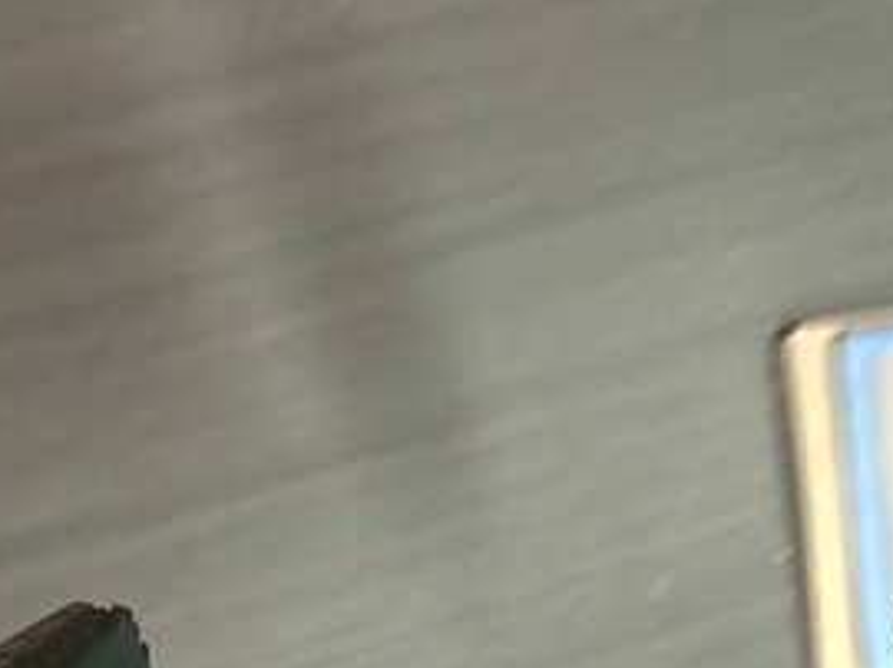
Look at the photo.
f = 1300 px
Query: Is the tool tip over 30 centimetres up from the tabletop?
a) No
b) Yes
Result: a
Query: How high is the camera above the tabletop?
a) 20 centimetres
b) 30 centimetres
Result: b
